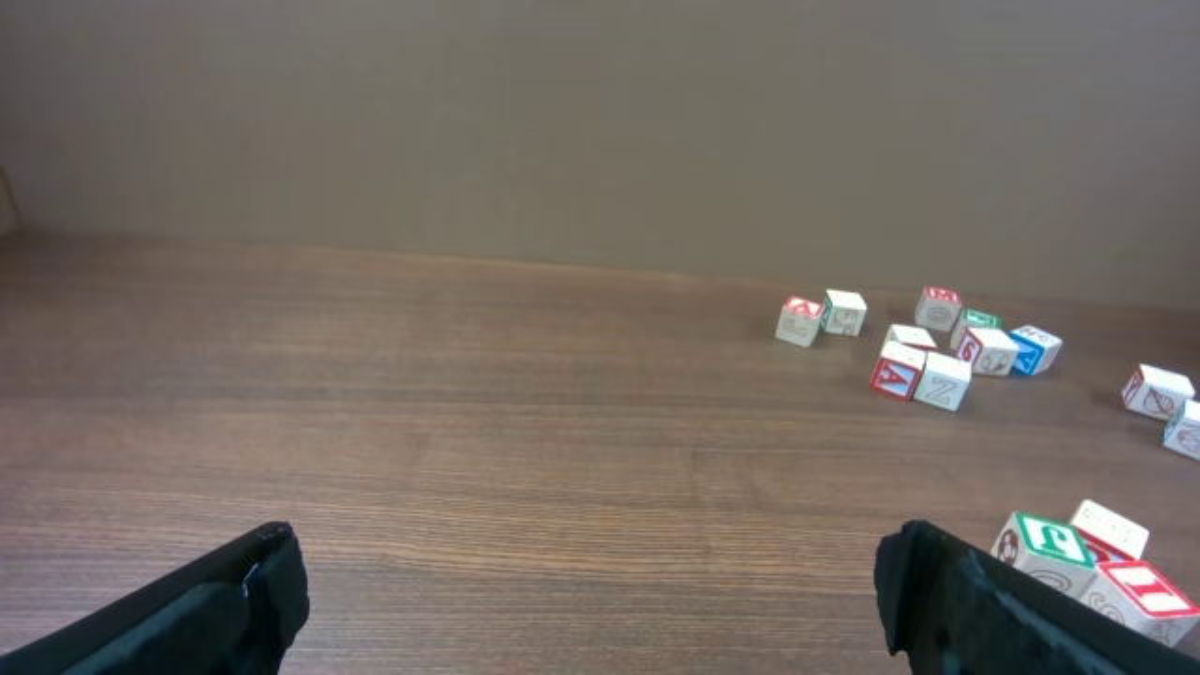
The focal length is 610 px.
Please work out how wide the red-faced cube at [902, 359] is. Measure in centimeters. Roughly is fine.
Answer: 3 centimeters
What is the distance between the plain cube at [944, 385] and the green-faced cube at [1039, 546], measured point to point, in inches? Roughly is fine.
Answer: 6 inches
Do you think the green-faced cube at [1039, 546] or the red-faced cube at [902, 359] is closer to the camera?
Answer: The green-faced cube
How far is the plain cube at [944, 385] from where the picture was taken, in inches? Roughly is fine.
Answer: 17 inches
